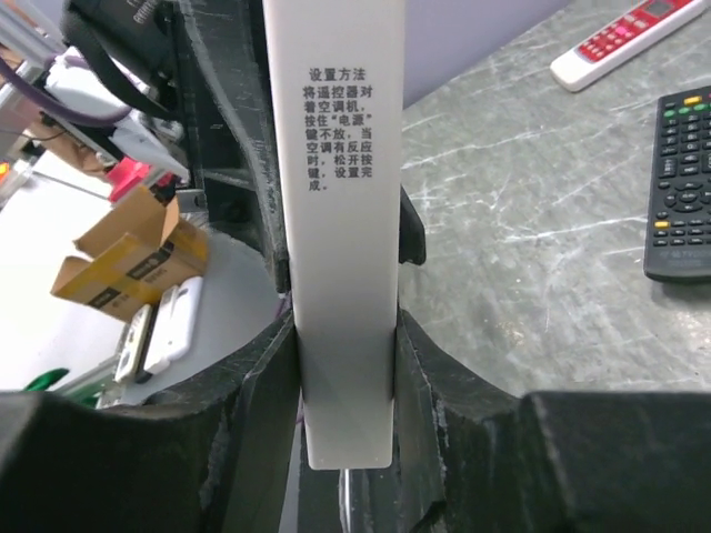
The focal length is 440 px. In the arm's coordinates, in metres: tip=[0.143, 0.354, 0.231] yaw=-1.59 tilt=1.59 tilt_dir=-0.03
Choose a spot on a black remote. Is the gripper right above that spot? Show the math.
Black remote: pixel (678, 247)
Where the gripper would land: (348, 318)
Gap right in the image ~ 0.125 m
Gap up in the image ~ 0.115 m
Image right, in the arm's axes = (cos(yaw), sin(yaw)) = (cos(-1.59), sin(-1.59)) = (-0.019, -1.000)
Image up, in the arm's axes = (-sin(yaw), cos(yaw)) = (1.000, -0.019)
Move = gap right * image right + gap up * image up = 0.125 * (-0.019, -1.000) + 0.115 * (1.000, -0.019) = (0.113, -0.127) m
Goal = tip + move = (0.143, 0.354) + (0.113, -0.127) = (0.256, 0.227) m
Length of the move = sqrt(0.113**2 + (-0.127)**2) = 0.170 m
Lined up (within 0.02 m)? 0.170 >= 0.02, so no
